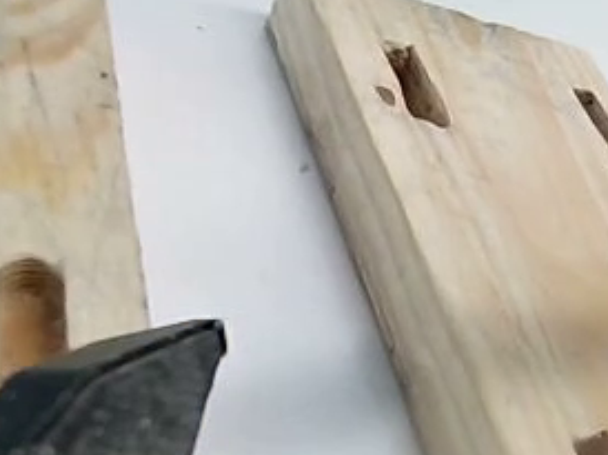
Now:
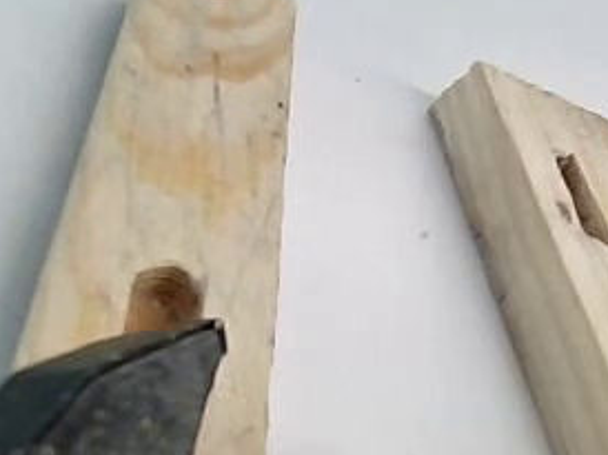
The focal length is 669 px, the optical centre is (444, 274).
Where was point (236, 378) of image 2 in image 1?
hidden
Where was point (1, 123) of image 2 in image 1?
out of view
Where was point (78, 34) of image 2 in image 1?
out of view
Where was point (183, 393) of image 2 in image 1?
on the gripper
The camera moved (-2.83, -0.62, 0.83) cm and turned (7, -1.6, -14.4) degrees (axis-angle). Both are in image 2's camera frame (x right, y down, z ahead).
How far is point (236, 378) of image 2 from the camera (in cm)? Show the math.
Same point in image 1: hidden, so can't triangulate
Depth by eye ~ 11.6 cm
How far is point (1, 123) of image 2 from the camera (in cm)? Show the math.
Same point in image 1: out of view, so can't triangulate
Depth by eye ~ 13.8 cm
